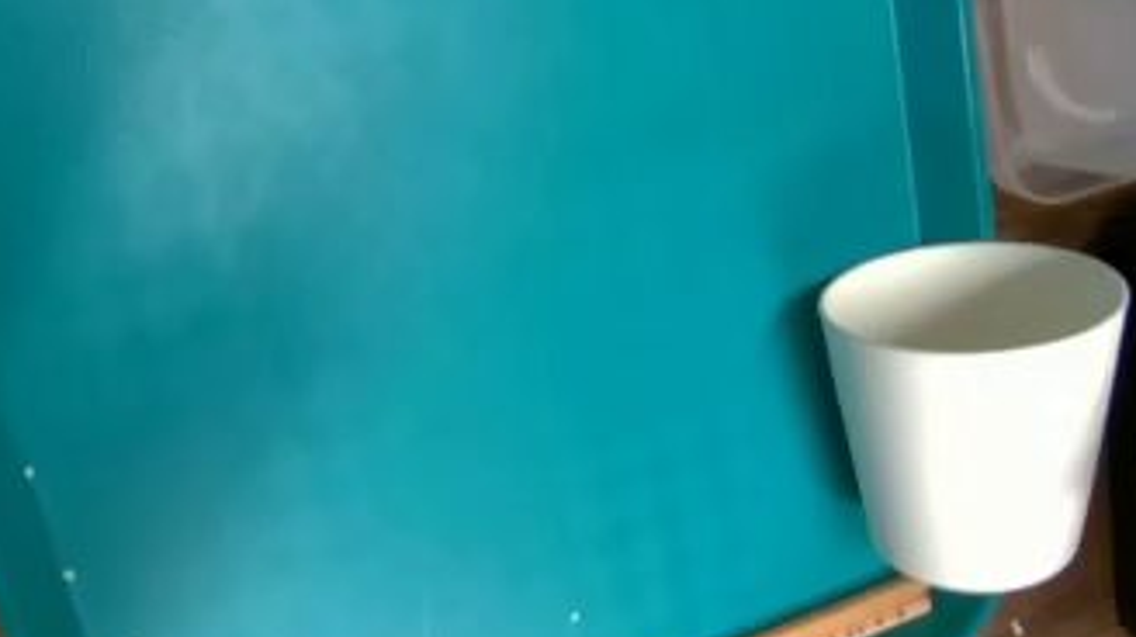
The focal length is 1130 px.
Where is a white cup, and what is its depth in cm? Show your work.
Pixel: (964, 327)
Edges: (974, 244), (974, 590)
Size in the image = 590 − 244 = 346 px
Physical size ≈ 10.1 cm
Distance = focal length × physical size ÷ size in the image = 1130 × 10.1 ÷ 346 = 33.0 cm
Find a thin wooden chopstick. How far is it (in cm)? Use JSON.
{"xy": [819, 635], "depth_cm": 36.7}
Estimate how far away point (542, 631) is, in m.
0.342
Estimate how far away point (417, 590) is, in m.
0.328
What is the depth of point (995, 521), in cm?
30.6
